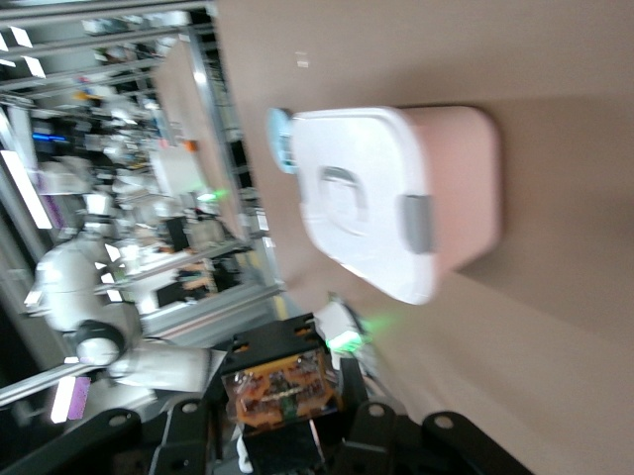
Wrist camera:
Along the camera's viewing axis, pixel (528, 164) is 42.8 centimeters out.
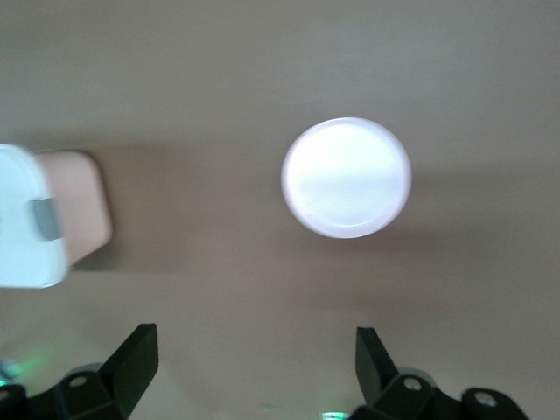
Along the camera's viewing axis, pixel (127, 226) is 67.3 centimeters out.
